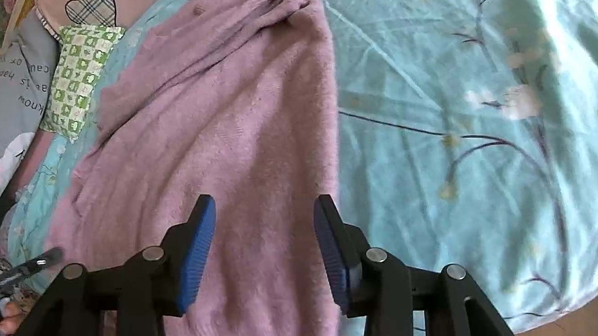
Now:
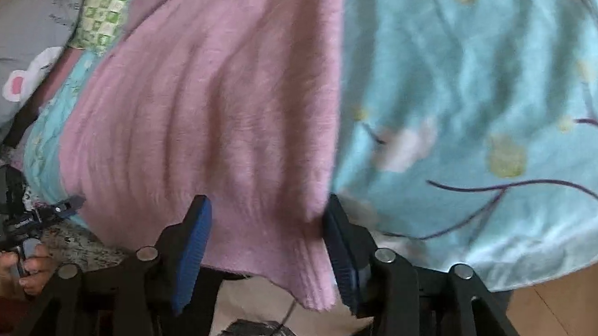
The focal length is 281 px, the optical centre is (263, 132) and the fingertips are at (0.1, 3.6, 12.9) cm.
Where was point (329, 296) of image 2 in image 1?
out of view
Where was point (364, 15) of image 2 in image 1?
[359, 200]
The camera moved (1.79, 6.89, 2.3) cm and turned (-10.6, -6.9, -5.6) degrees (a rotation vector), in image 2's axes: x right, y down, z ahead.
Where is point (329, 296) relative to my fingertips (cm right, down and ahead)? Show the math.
Match in image 1: out of view, so can't triangulate
Estimated depth ≈ 11.4 cm
Right of the camera ≈ 3.1 cm
Down from the camera ≈ 7.8 cm
From the fingertips = (right, down, depth) − fingertips = (3.1, 7.8, 11.4) − (0.1, 3.6, 12.9) = (3.0, 4.2, -1.5) cm
Would closing now pinch that exact spot? no
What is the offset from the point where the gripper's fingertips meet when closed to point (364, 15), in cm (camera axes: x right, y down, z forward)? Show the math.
Match in image 1: (359, 200)
Lens distortion: too large to triangulate
Estimated depth ≈ 11.0 cm
Right of the camera ≈ 4.5 cm
Down from the camera ≈ -5.1 cm
From the fingertips = (right, down, depth) − fingertips = (4.5, -5.1, 11.0) − (0.1, 3.6, 12.9) = (4.4, -8.7, -1.9) cm
Would closing now pinch that exact spot? no
